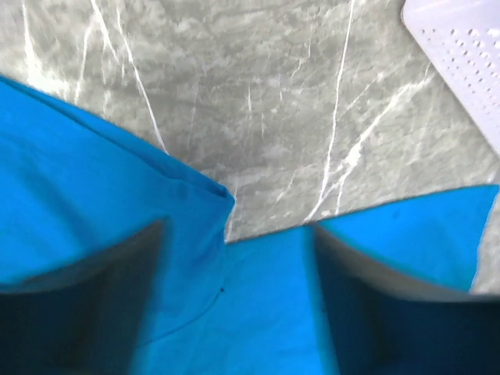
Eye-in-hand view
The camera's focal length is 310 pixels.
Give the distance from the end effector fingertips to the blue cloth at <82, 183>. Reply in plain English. Looks like 9.5 cm.
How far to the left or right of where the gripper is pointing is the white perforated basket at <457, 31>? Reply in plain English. For the white perforated basket: 14.1 cm to the right.
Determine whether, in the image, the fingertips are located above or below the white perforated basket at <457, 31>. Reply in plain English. In the image, the fingertips are below the white perforated basket at <457, 31>.
